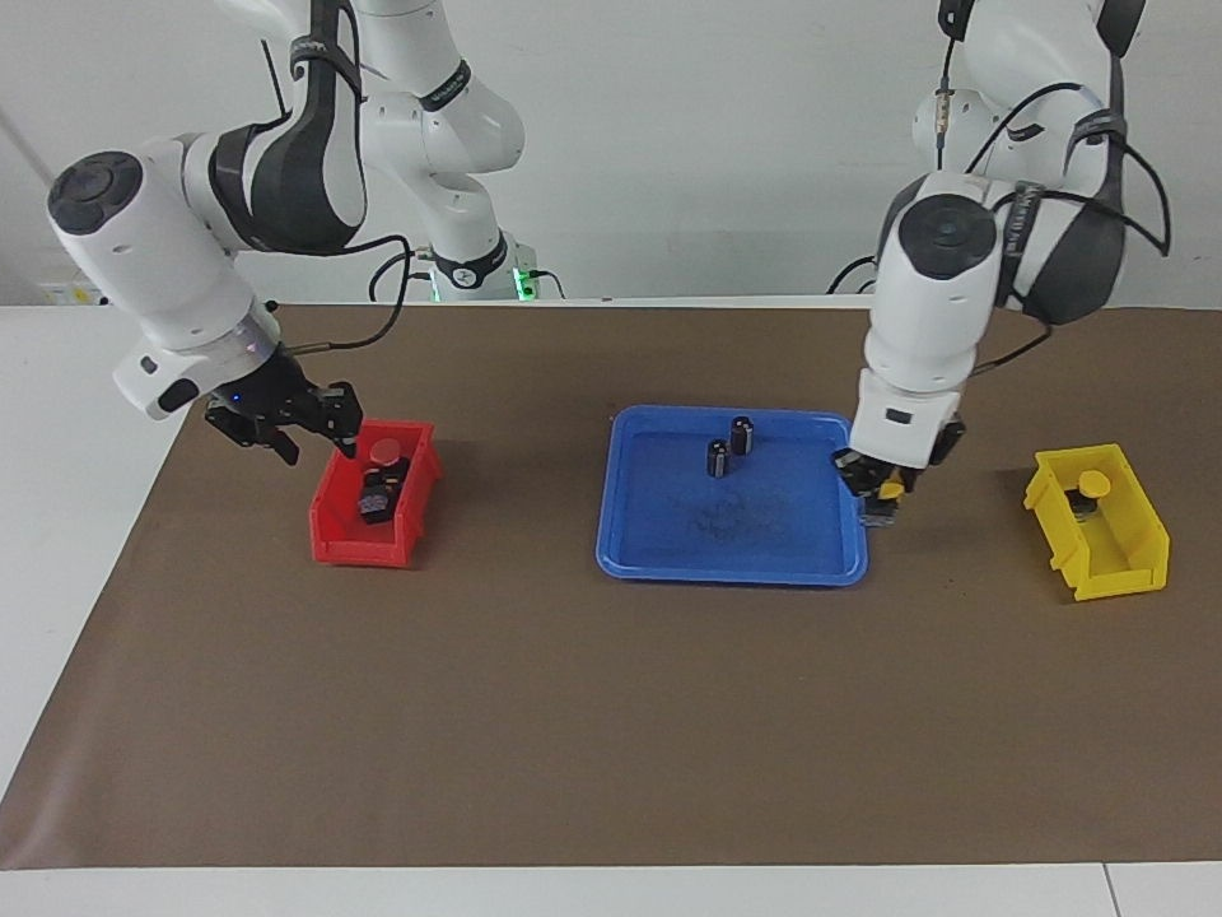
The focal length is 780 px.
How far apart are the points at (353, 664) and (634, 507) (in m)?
0.377
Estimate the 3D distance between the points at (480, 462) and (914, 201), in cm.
70.7
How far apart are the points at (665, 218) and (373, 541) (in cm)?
116.4
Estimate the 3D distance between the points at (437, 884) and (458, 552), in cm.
37.4
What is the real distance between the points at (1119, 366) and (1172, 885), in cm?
71.6
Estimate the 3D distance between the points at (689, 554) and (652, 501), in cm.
9.3
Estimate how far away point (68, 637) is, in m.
0.906
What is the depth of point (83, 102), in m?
1.563
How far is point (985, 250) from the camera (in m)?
0.539
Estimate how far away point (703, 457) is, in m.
1.066
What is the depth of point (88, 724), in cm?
85.0
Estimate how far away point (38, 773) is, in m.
0.822
